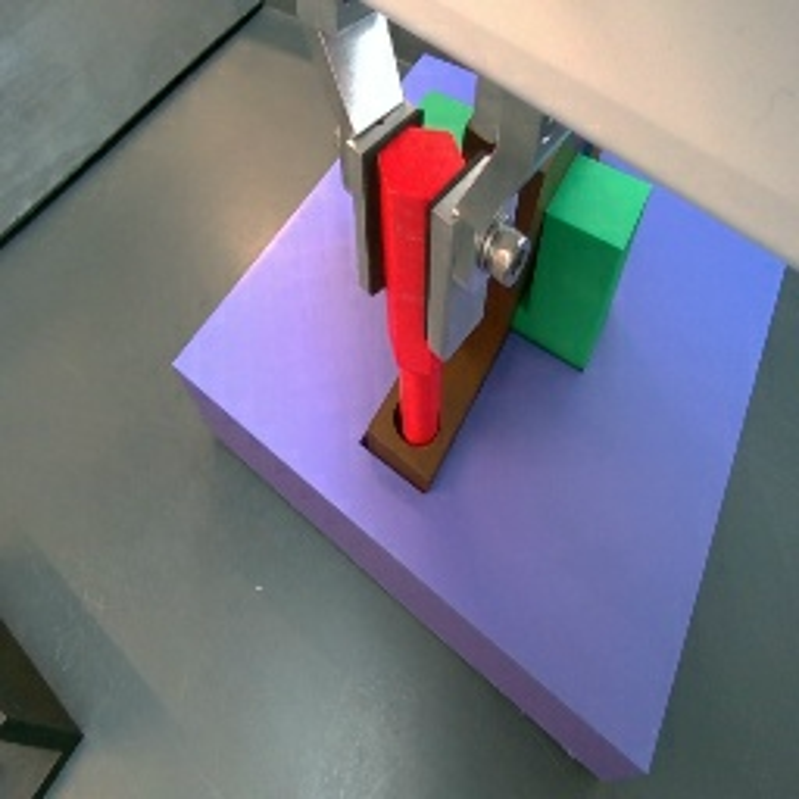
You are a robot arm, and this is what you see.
### Width of the green block at (582, 254) please. (Unit: m) Round it. Number only.
0.03

### how far between the green block at (582, 254) and the board at (613, 578)
(Unit: m) Round it. Number only.
0.09

